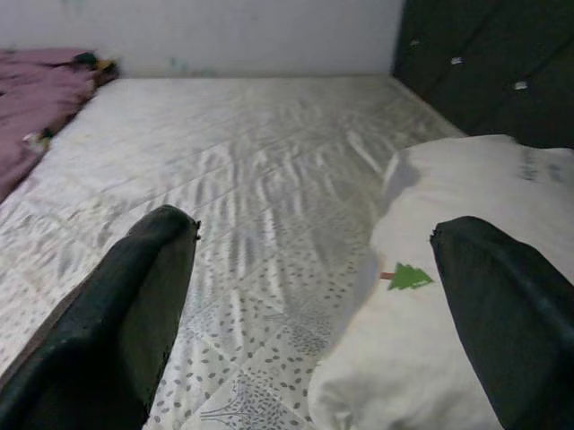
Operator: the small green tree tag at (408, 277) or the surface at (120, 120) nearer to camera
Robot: the small green tree tag at (408, 277)
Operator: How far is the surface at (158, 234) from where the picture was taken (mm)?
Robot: 80 mm
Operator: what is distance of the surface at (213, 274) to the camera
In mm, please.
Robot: 569 mm
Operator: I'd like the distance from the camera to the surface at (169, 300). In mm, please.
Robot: 82 mm
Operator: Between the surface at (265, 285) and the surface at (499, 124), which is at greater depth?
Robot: the surface at (499, 124)
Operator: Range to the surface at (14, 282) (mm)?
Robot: 547 mm
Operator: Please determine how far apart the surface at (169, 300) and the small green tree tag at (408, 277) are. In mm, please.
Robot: 359 mm
